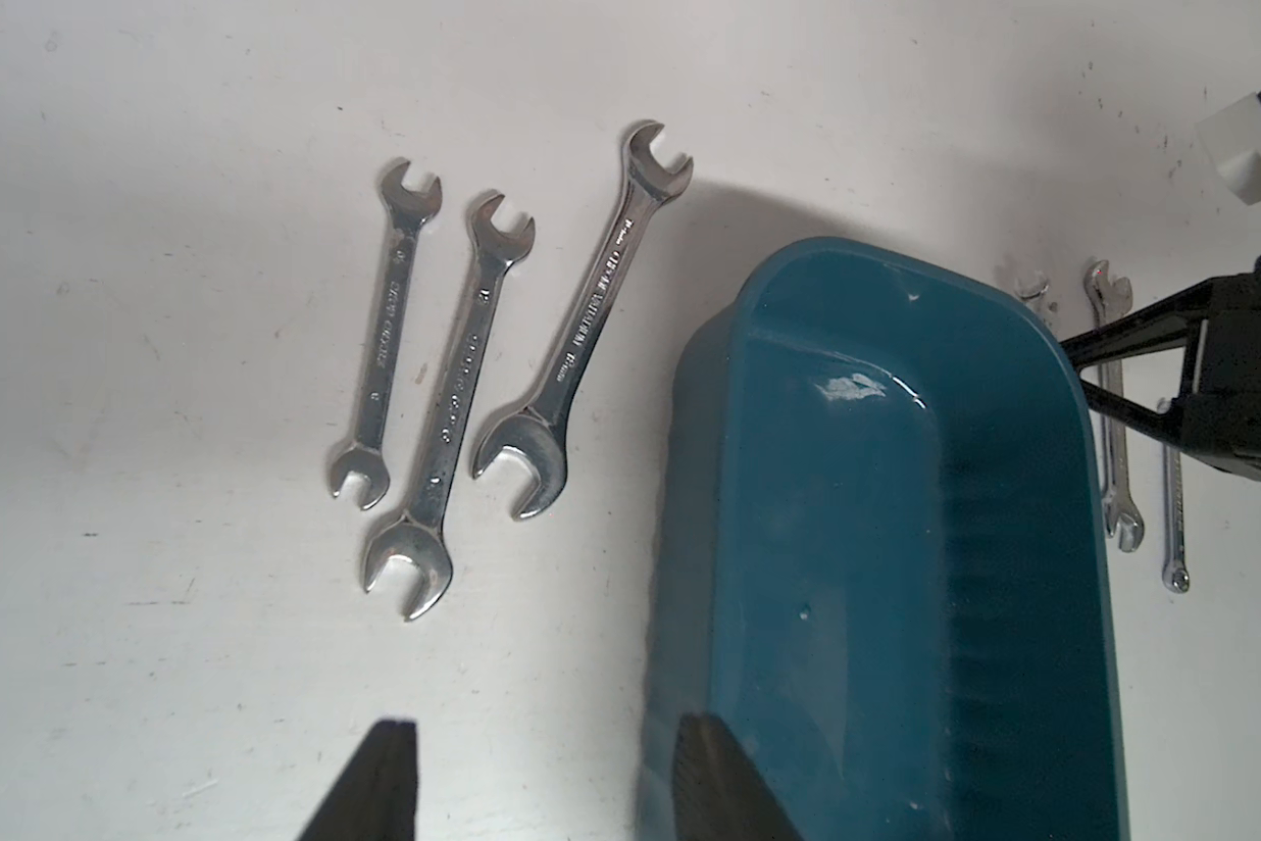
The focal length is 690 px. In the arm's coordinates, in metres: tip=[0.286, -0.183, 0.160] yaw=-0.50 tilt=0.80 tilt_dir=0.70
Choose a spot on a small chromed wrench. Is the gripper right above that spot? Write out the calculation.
Small chromed wrench: pixel (409, 539)
Where the gripper would land: (398, 633)
Error right in the image ≈ 0.003 m
Error up in the image ≈ 0.029 m
Image right, in the arm's axes = (cos(yaw), sin(yaw)) = (cos(-0.50), sin(-0.50)) = (0.878, -0.479)
Image up, in the arm's axes = (-sin(yaw), cos(yaw)) = (0.479, 0.878)
Move = error right × image right + error up × image up = 0.003 × (0.878, -0.479) + 0.029 × (0.479, 0.878) = (0.017, 0.024) m
New position = tip + move = (0.286, -0.183) + (0.017, 0.024) = (0.303, -0.159) m
Distance to move = √(0.017² + 0.024²) = 0.029 m
Lined up (within 0.02 m)? 0.029 ≥ 0.02, so no
